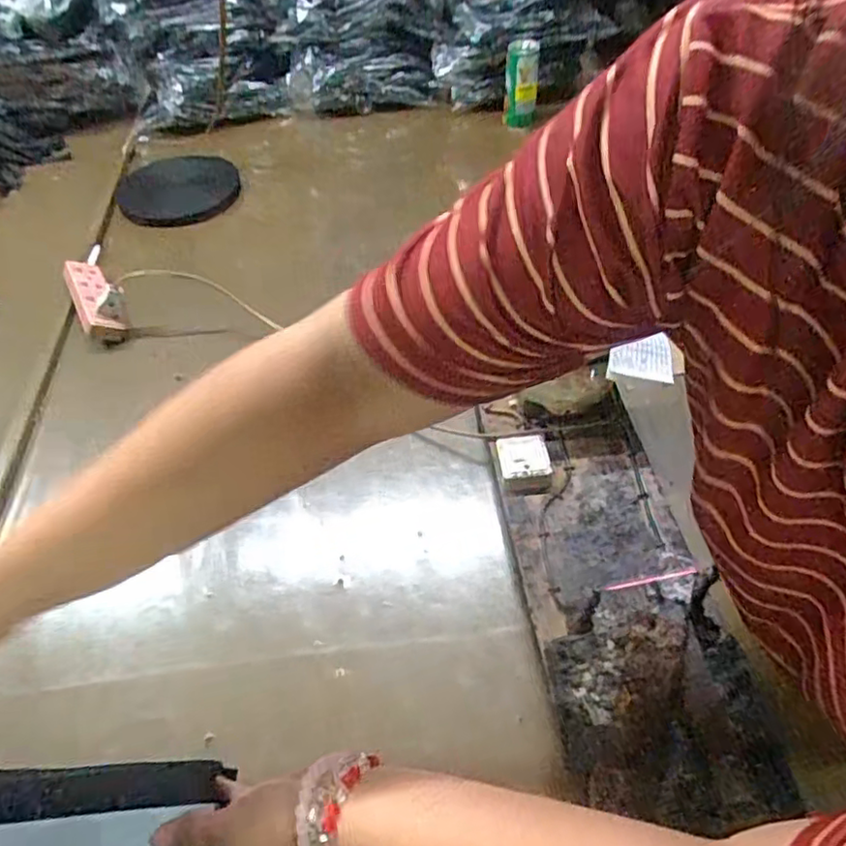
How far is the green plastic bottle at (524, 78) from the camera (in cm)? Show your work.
Opposite edges: (524, 39), (518, 128)
Actual size: about 14.8 cm
Apparent size = sqrt((524 - 518)^2 + (128 - 39)^2) = 89 px
Focal length: about 620 px
Depth = focal length * actual size / apparent size = 620 * 14.8 / 89 = 103.1 cm
